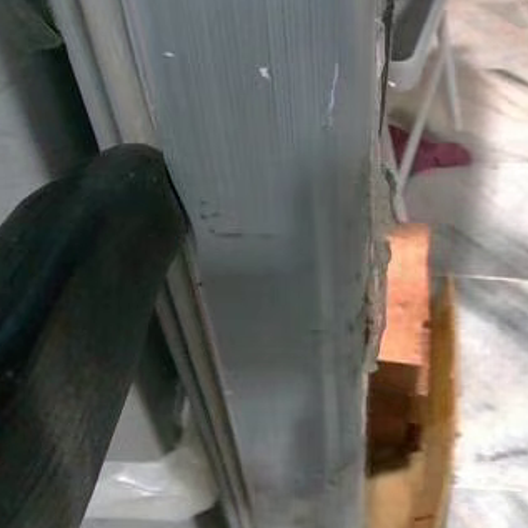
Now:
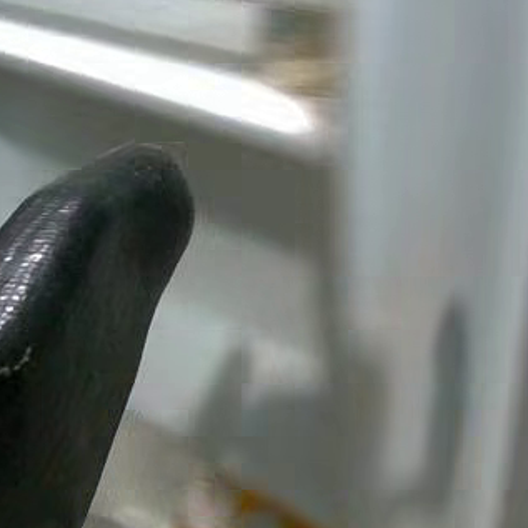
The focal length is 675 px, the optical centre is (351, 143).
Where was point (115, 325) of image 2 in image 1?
on the gripper
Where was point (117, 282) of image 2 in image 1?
on the gripper
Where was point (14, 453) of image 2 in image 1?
on the gripper
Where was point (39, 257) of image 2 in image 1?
on the gripper
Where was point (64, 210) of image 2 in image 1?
on the gripper
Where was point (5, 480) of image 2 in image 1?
on the gripper
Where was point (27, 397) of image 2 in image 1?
on the gripper
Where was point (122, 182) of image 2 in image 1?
on the gripper
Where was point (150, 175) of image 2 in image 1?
on the gripper
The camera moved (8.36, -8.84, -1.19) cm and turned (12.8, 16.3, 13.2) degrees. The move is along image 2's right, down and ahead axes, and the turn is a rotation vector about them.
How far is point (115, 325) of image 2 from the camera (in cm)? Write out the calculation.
Same point in image 1: it moves with the camera, so can't triangulate
Depth by eye: about 7.7 cm
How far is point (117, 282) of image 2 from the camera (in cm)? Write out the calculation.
Same point in image 1: it moves with the camera, so can't triangulate
Depth by eye: about 7.7 cm
